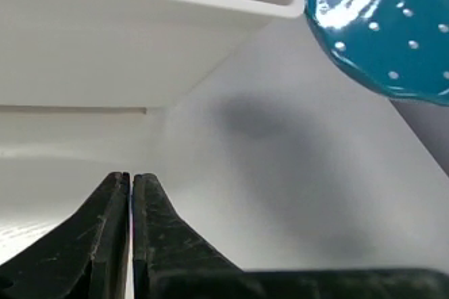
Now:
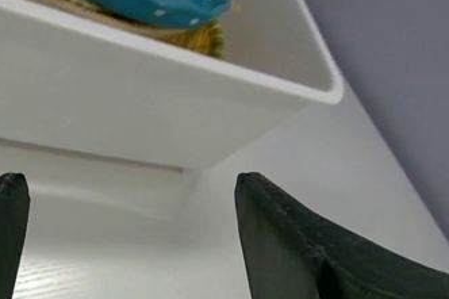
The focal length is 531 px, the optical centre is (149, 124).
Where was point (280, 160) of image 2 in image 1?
[249, 86]
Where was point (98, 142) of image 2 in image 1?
[49, 93]
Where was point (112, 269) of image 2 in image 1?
hidden
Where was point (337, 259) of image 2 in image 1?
on the gripper
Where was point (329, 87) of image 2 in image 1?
[289, 0]
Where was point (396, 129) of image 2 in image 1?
hidden
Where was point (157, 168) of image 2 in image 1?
[120, 112]
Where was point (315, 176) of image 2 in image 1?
[287, 98]
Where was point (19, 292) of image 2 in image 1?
out of view
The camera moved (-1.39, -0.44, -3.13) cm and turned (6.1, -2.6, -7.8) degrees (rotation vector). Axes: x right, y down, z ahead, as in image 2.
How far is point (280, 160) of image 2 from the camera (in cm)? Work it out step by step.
In image 1: (249, 86)
Lens distortion: small
Corrected for the turn = (249, 86) rotated by (-6.1, 2.6, 7.8) degrees = (274, 158)
Disparity in x = 274 - 280 = -6 px, too small to triangulate
Depth ≈ 62.9 cm
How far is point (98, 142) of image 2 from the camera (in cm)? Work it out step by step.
In image 1: (49, 93)
Lens distortion: small
Corrected for the turn = (49, 93) rotated by (-6.1, 2.6, 7.8) degrees = (75, 138)
Disparity in x = 75 - 98 = -23 px
Pixels from centre = 75 - 149 = -74 px
Depth = (focal length × move right - pixels from centre × move ahead) / disparity = (531 × (-1.39) - (-74) × (-3.13)) / (-23) = (-738.09 - 231.62) / (-23) = -969.71 / (-23) = 42.2 cm
